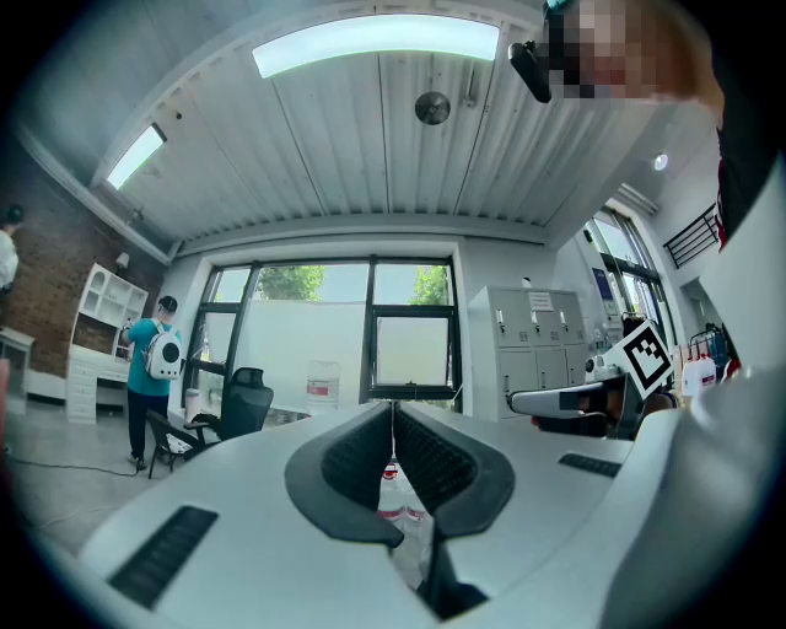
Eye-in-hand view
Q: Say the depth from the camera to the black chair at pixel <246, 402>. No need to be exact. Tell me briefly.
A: Roughly 138 cm from the viewpoint.
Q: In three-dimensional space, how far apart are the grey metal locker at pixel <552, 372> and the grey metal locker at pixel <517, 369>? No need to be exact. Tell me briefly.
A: It comes to 34 cm.
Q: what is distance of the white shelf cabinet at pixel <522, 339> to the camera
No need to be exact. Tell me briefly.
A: 123 cm.
